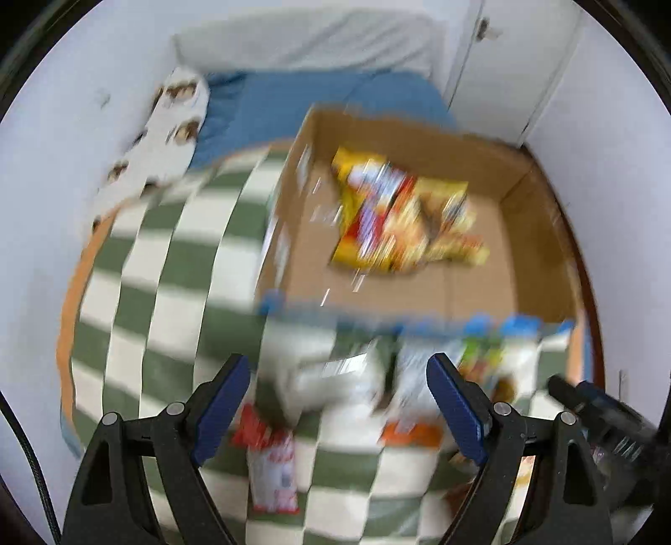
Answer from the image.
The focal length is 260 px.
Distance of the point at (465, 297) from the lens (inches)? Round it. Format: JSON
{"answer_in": 12}
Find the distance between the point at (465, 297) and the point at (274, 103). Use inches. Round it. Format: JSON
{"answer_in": 47}
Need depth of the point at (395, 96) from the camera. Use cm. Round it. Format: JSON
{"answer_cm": 103}
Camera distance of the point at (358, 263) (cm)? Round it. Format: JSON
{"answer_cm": 28}
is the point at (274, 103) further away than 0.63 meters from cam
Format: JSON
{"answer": true}
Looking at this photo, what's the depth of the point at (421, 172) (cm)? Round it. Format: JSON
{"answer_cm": 30}
